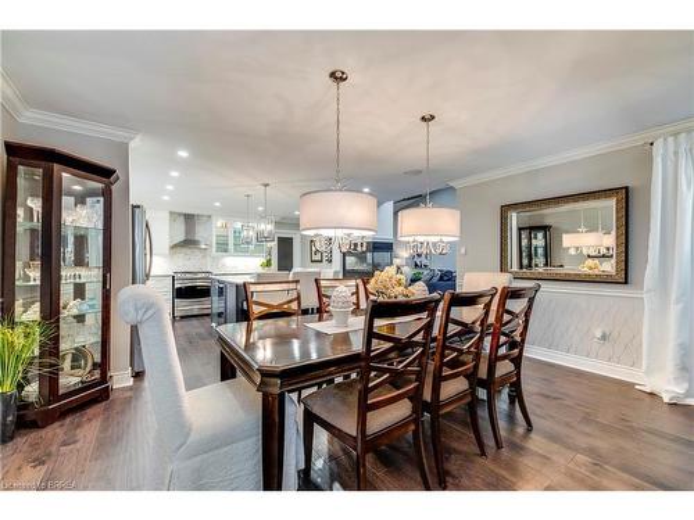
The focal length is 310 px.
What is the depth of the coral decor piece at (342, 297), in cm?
211.0
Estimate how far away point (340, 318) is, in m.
2.090
